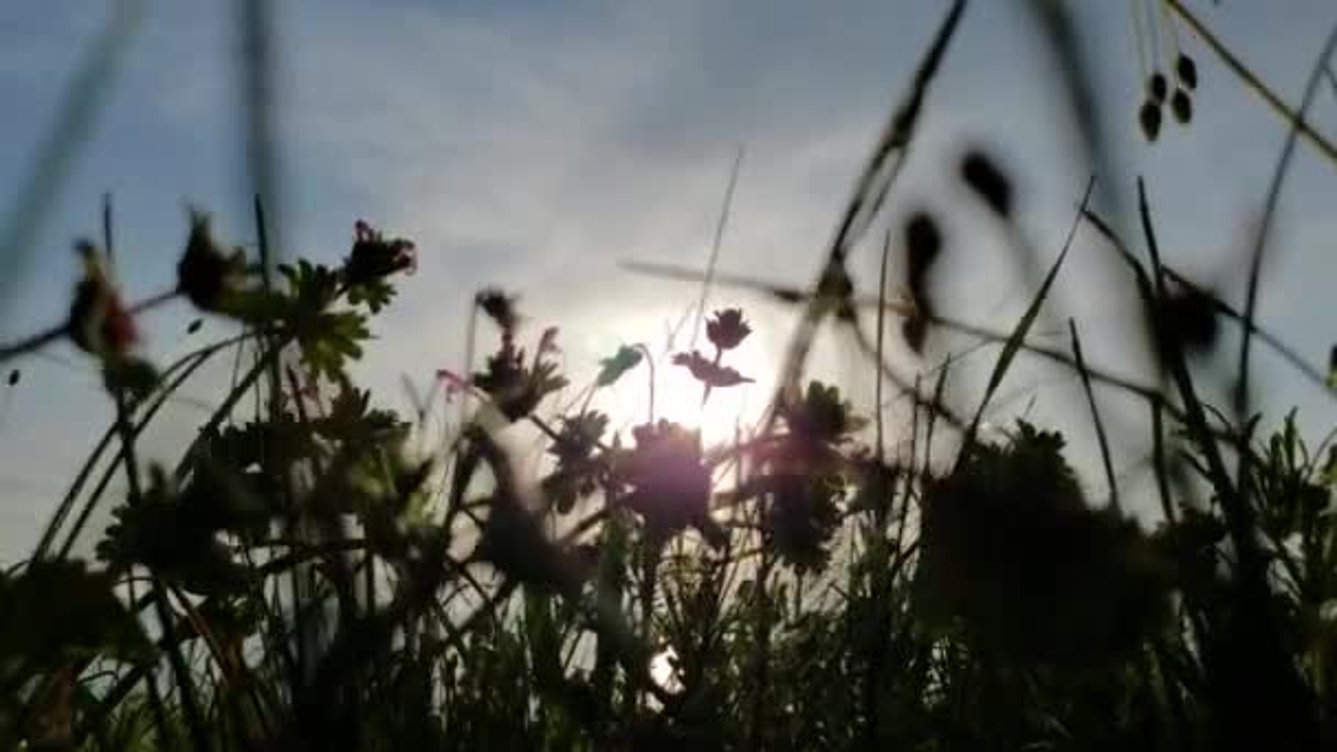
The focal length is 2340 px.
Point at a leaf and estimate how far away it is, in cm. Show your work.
Location: (1017, 339)
Edges: (966, 445), (1089, 194)
Size in pixels = sqrt((1089 - 966)^2 + (445 - 194)^2) = 280 px
True size: about 4.1 cm
Distance = focal length * true size / size in pixels = 2340 * 4.1 / 280 = 34.3 cm
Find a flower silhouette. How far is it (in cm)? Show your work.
Location: (669, 482)
Edges: (645, 425), (713, 546)
Size in pixels = sqrt((713 - 645)^2 + (546 - 425)^2) = 139 px
True size: about 2.2 cm
Distance = focal length * true size / size in pixels = 2340 * 2.2 / 139 = 37.0 cm
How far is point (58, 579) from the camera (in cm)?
33.4
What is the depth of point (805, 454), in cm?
38.2
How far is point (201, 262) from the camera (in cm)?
37.4
